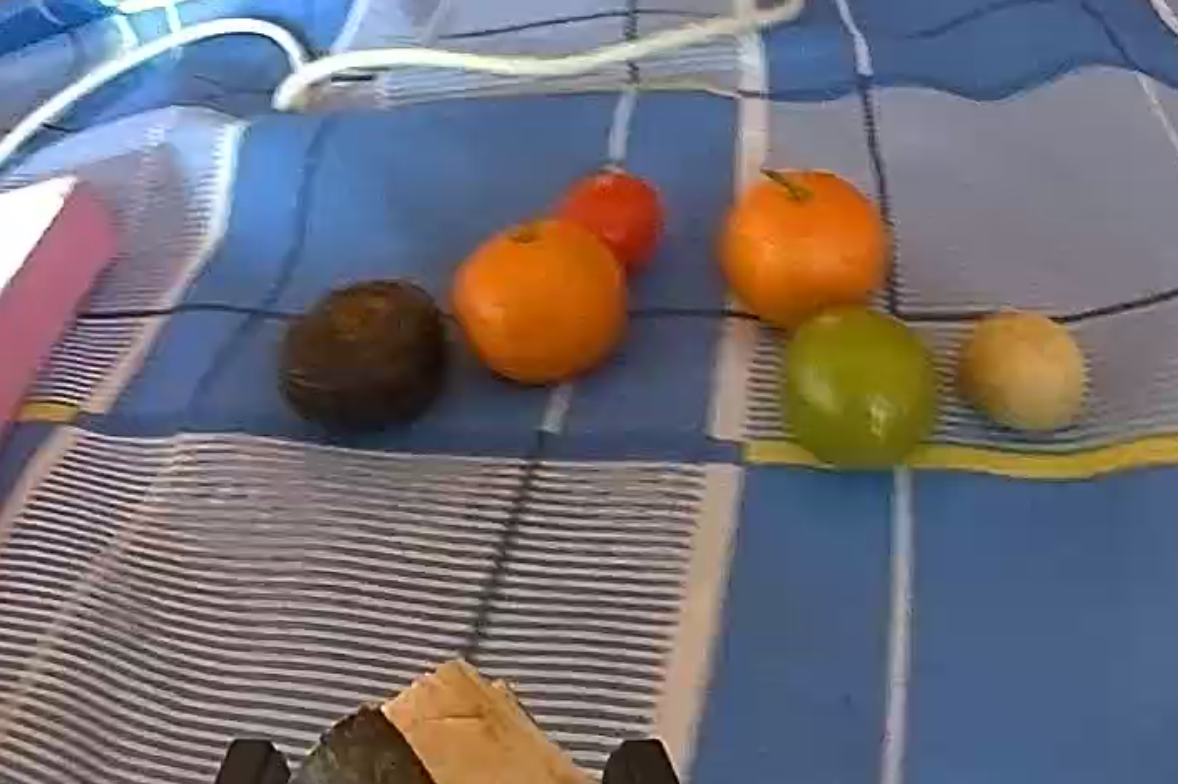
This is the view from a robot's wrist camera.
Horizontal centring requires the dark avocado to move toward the right.
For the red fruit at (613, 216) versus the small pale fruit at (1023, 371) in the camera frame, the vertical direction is up.
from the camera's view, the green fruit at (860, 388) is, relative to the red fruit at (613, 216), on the right.
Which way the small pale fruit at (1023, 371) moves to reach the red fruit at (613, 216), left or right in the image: left.
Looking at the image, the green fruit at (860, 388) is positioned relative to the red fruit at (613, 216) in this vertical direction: down.
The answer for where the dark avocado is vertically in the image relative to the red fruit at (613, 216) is down.
